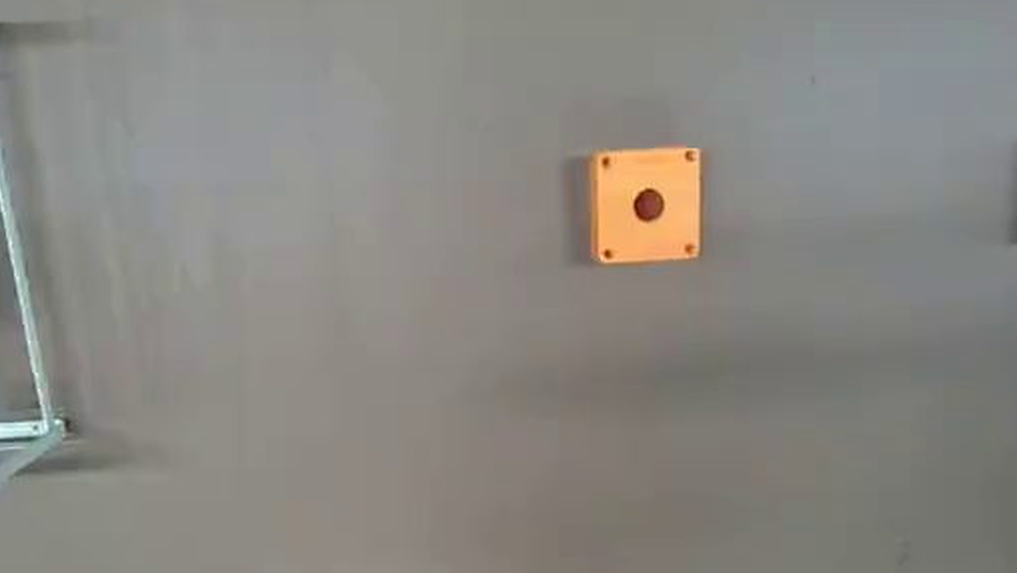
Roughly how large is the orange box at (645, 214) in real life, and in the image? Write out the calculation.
Real size ≈ 7.6 cm
Endpoints: (645, 151), (645, 261)
Size in the image = 261 − 151 = 110 px
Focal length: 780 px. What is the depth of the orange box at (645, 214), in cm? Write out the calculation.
Depth = focal length × real size ÷ size in the image = 780 × 7.6 ÷ 110 = 53.9 cm
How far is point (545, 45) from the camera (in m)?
0.55
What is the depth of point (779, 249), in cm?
57.9
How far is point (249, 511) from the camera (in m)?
0.64
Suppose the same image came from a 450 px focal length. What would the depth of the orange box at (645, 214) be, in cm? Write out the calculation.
Depth = focal length × real size ÷ size in the image = 450 × 7.6 ÷ 110 = 31.1 cm
